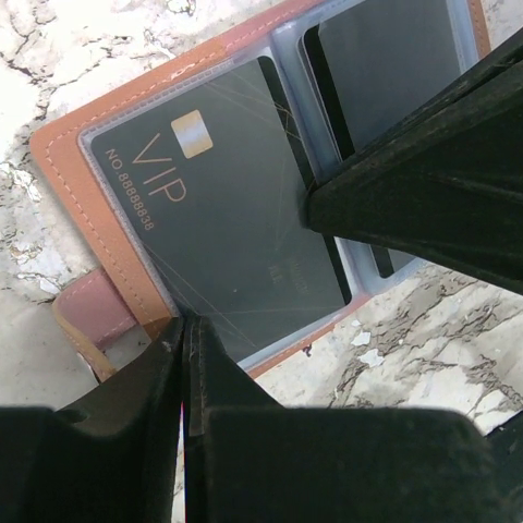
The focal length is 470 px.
Question: In this image, is the dark grey credit card at pixel (203,162) narrower than 0.04 m?
Answer: nope

Question: Camera distance of the dark grey credit card at pixel (203,162)?
Answer: Looking through the camera, the dark grey credit card at pixel (203,162) is about 0.138 m away.

Question: Roughly how long would you say the dark grey credit card at pixel (203,162) is?
Answer: The object referred to as the dark grey credit card at pixel (203,162) is roughly 0.086 m long.

